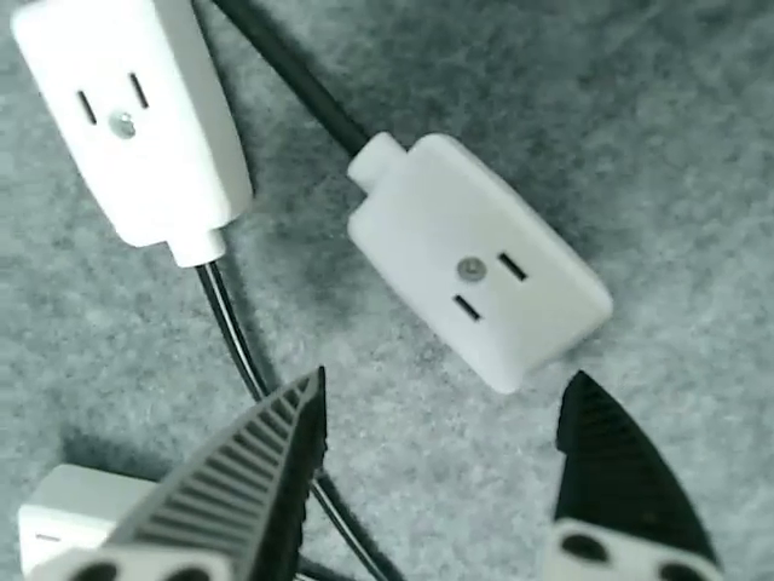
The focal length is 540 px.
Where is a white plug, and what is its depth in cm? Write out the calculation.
Location: (461, 247)
Edges: (363, 150), (564, 351)
Span in pixels = sqrt((564 - 363)**2 + (351 - 150)**2) = 284 px
Actual span ~ 6.0 cm
Distance = focal length * actual span / span in pixels = 540 * 6.0 / 284 = 11.4 cm
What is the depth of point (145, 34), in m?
0.111
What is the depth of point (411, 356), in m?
0.142
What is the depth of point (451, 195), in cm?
10.9
